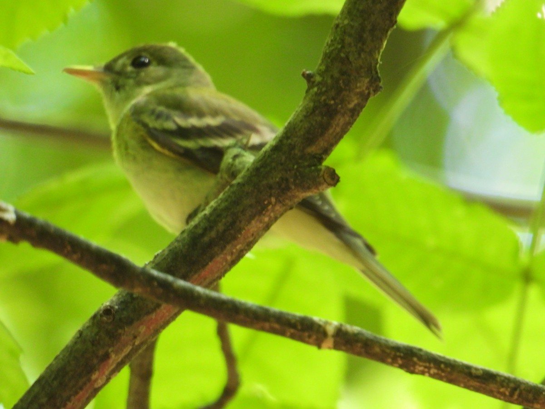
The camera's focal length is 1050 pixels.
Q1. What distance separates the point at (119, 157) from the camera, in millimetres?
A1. 303mm.

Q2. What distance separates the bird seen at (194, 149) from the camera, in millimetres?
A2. 292mm.

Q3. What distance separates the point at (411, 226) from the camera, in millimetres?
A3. 251mm.

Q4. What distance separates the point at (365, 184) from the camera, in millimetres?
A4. 253mm.

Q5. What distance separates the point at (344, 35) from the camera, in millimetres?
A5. 194mm.

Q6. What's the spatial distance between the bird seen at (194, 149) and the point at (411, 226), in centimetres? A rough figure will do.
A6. 7cm.

